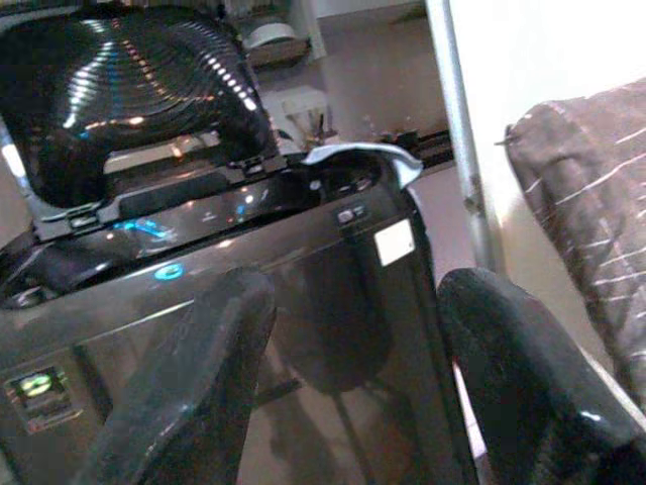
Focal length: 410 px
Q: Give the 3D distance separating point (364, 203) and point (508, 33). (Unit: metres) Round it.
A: Approximately 0.24 metres.
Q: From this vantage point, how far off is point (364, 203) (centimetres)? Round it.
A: 50 centimetres.
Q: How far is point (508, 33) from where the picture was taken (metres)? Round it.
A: The camera is 0.43 metres from point (508, 33).
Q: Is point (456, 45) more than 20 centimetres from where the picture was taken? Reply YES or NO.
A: YES.
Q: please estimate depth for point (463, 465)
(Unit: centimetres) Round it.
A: Point (463, 465) sits about 60 centimetres away.
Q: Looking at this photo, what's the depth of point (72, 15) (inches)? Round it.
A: The camera is 25 inches from point (72, 15).
